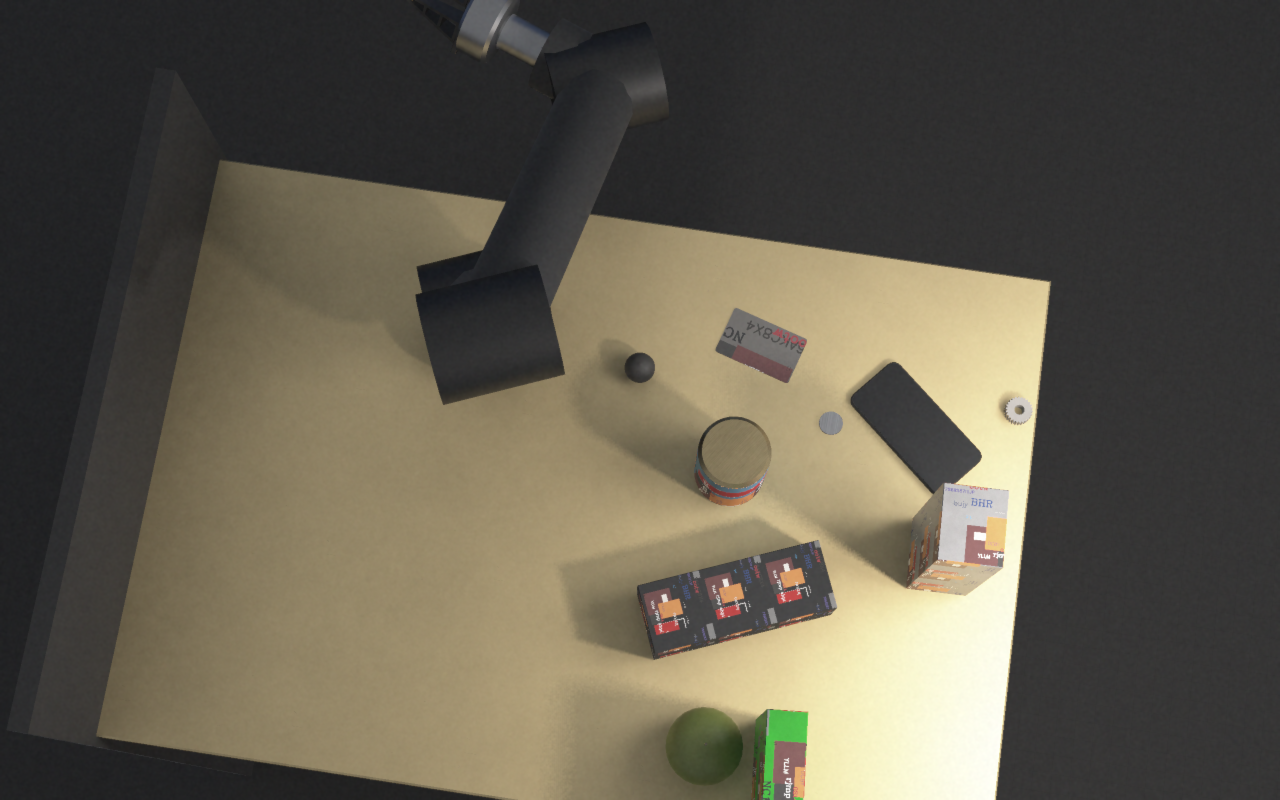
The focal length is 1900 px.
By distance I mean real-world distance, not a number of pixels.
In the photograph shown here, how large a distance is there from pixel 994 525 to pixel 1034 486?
1102mm

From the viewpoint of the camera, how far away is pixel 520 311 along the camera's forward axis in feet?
5.473

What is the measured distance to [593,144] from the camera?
1.875 m

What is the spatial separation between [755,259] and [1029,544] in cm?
97.6

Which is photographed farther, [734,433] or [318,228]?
[318,228]

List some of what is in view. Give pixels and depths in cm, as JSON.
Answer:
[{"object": "box", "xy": [736, 599], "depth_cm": 190.7}, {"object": "card", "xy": [761, 345], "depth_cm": 203.6}]

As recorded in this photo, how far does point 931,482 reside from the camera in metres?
1.996

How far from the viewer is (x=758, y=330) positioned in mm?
2040

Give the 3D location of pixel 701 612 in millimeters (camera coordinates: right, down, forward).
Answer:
(62, 213, 1904)

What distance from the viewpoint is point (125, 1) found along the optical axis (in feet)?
9.935

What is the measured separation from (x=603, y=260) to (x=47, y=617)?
690 mm

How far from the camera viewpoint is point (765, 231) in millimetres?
2948

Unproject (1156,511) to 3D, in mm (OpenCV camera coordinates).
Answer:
(776, 168, 2851)

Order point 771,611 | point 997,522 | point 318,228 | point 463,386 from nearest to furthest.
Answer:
point 463,386 < point 997,522 < point 771,611 < point 318,228

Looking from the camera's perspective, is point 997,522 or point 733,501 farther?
point 733,501

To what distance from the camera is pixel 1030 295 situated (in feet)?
6.733

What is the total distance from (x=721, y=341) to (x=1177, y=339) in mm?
1146

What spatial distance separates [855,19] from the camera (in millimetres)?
3031
